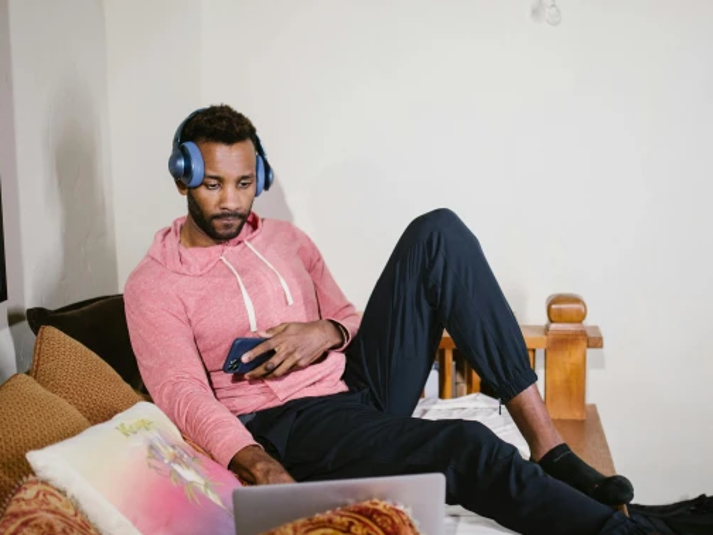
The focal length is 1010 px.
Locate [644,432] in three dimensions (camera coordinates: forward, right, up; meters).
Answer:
(2.71, 0.78, -0.45)

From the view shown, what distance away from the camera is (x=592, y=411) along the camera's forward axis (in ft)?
8.40

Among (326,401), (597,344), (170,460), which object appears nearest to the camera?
(170,460)

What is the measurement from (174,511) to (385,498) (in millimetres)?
325

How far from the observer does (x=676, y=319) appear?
2.64 metres

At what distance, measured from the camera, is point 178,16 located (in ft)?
8.62

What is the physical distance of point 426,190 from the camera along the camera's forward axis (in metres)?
2.67

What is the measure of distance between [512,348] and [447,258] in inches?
8.7

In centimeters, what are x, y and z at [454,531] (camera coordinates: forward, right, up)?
(176, 17, -46)

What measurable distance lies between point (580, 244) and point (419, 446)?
1000 millimetres

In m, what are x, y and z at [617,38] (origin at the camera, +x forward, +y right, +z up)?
(2.54, 0.66, 0.58)

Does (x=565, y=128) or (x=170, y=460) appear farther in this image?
(x=565, y=128)

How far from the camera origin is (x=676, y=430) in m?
2.70

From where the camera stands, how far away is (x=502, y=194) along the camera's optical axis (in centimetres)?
265

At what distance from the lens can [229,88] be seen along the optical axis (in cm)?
267

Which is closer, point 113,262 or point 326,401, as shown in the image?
point 326,401

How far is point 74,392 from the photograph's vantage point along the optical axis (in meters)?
1.80

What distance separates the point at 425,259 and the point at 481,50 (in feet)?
2.63

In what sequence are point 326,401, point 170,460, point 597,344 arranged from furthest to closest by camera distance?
point 597,344, point 326,401, point 170,460

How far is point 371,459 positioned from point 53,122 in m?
1.11

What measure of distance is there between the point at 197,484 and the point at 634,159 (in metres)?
1.50

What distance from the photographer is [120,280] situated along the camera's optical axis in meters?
2.78

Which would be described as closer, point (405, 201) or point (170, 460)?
point (170, 460)
